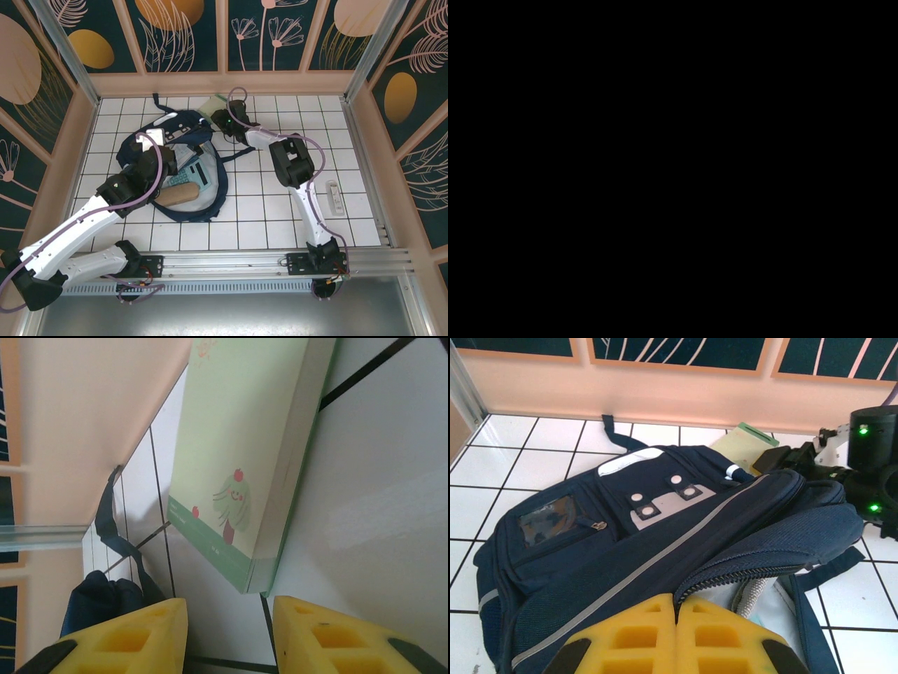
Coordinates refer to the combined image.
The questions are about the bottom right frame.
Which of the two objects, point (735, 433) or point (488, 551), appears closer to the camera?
point (488, 551)

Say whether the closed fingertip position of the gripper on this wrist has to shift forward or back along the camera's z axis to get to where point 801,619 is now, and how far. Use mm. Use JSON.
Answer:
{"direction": "forward", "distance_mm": 222}

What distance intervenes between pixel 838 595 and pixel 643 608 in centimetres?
39.9

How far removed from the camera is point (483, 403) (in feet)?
1.934

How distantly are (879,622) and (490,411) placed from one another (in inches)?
31.43

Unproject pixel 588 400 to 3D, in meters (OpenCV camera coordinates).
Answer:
(-0.178, -0.227, 0.586)

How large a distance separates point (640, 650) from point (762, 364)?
0.578m

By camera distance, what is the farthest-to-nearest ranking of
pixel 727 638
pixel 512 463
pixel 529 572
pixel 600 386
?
pixel 600 386
pixel 512 463
pixel 529 572
pixel 727 638

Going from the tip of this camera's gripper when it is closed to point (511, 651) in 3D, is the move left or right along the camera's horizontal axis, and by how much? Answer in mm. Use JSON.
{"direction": "left", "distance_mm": 153}

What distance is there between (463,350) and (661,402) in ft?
1.245

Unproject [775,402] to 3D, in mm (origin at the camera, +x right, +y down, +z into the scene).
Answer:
(217, -222, 578)

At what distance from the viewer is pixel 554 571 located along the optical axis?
1.093 ft

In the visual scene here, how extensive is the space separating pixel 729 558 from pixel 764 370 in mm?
543

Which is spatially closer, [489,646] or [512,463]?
[489,646]

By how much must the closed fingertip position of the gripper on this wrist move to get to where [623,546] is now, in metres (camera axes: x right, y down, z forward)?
(-0.058, 0.011, 0.226)

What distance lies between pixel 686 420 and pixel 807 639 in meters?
0.473

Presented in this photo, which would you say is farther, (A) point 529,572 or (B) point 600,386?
(B) point 600,386

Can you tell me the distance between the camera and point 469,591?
14.06 inches

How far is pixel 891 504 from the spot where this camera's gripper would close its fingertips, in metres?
0.273

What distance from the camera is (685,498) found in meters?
0.399

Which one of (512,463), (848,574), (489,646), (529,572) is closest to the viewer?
(489,646)

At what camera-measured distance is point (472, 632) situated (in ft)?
1.077

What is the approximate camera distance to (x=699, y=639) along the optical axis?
7.1 centimetres

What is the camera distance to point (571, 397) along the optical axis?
581 millimetres

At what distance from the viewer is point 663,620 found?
0.239ft

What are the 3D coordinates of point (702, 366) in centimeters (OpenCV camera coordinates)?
(5.8, -27.0, 52.6)

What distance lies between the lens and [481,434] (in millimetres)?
539
